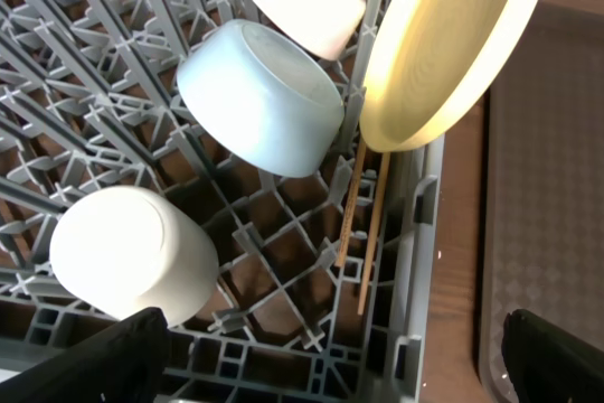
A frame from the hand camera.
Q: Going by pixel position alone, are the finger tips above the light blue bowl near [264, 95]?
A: nope
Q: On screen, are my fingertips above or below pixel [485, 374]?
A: above
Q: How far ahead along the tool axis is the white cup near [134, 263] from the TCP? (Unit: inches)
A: 2.8
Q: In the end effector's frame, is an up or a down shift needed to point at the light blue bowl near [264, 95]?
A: up
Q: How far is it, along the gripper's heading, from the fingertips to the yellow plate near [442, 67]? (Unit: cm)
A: 20.1
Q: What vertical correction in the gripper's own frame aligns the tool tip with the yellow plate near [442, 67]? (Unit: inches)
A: up 1.8
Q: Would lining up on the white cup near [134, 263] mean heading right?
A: nope
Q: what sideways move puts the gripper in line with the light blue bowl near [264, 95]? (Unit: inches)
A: left 1.5
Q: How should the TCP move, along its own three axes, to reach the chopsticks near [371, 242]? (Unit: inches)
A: right 1.2; down 3.4; forward 7.0
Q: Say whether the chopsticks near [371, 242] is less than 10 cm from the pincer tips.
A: nope
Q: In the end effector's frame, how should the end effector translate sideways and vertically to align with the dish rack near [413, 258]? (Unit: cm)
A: right 4.9; down 5.5
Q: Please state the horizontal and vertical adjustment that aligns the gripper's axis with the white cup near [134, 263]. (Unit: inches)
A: left 3.7; down 1.2
